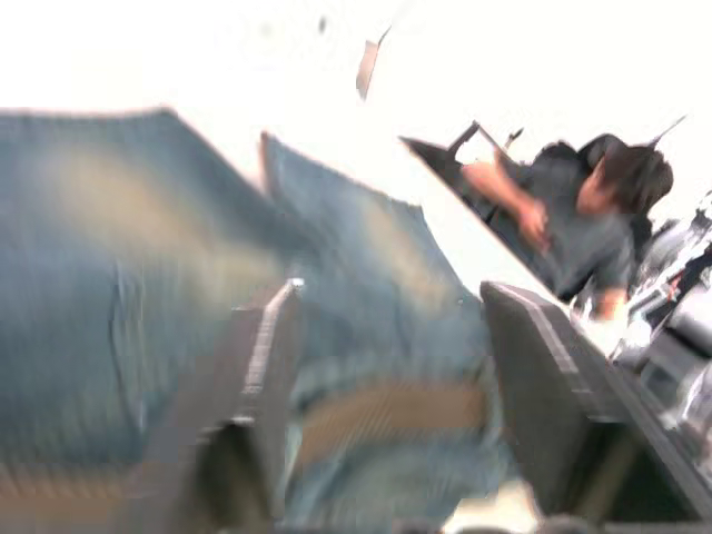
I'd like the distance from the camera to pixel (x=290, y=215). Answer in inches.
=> Maybe 14.6 in.
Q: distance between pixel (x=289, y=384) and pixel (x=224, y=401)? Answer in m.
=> That's roughly 0.023 m.
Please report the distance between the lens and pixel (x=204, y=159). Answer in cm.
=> Somewhere near 35.0 cm.
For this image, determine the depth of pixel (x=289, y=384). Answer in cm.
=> Somewhere near 8.3 cm.
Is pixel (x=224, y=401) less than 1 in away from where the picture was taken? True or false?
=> False.
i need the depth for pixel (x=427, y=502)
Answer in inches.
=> That's 10.1 in.
